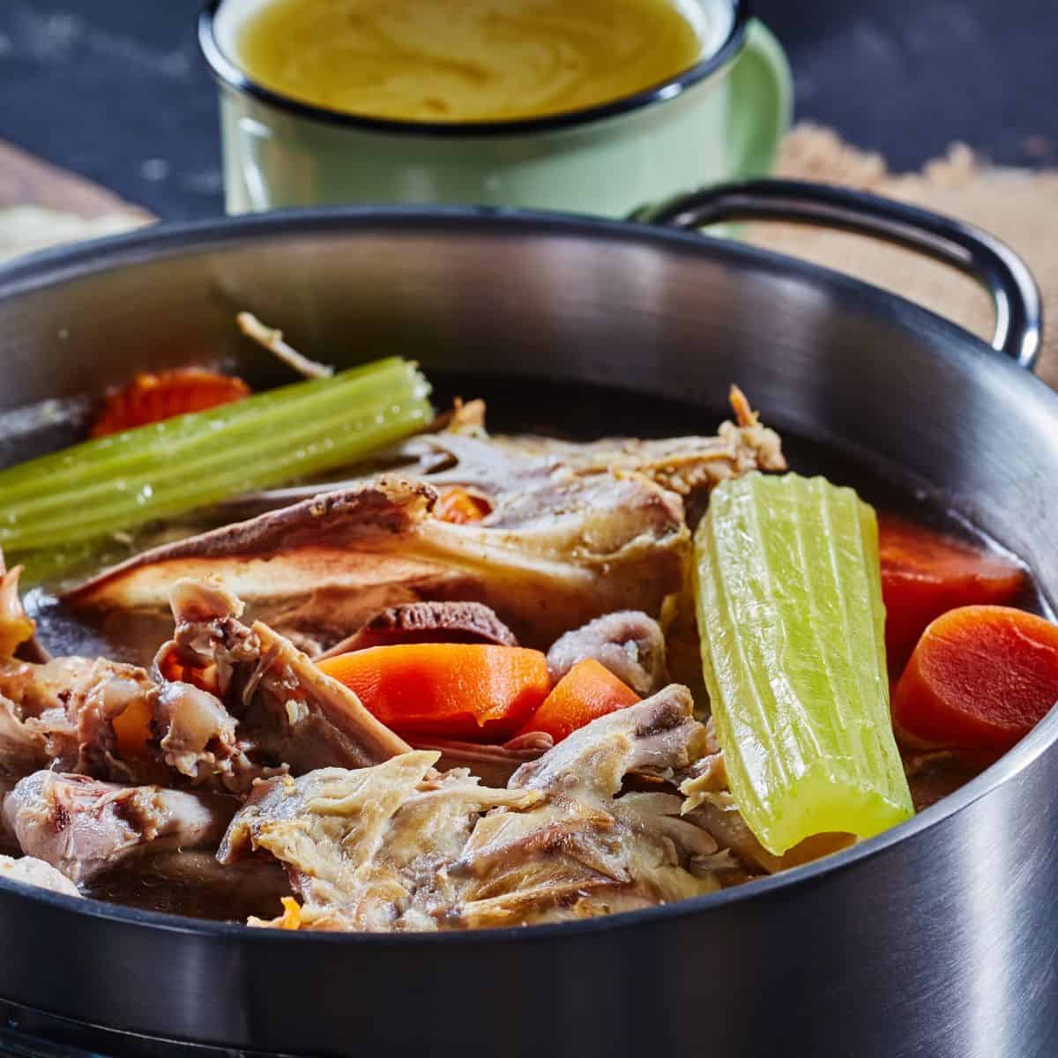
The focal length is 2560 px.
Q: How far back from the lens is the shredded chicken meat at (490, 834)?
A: 0.436 meters
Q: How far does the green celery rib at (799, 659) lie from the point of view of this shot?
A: 0.468 meters
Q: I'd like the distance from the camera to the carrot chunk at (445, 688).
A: 0.476 meters
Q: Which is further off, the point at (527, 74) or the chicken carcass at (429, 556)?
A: the point at (527, 74)
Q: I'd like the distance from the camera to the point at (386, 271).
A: 0.622 meters
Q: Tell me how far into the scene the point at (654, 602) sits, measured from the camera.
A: 0.516 meters
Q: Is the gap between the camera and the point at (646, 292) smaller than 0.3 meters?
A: no
